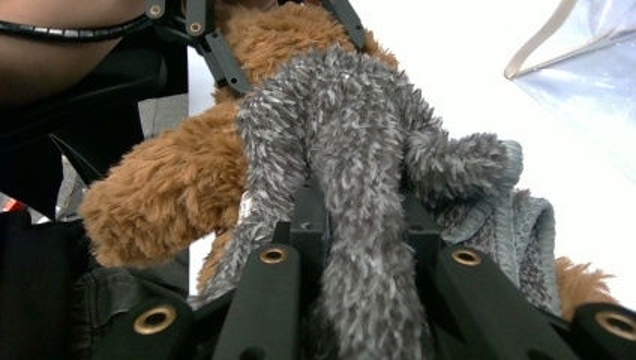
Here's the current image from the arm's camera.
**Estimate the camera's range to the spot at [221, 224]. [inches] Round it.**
5 in

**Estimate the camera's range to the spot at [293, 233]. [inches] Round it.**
3 in

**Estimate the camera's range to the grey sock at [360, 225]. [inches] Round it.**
3 in

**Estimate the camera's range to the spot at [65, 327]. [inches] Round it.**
9 in

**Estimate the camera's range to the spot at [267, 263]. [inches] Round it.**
3 in

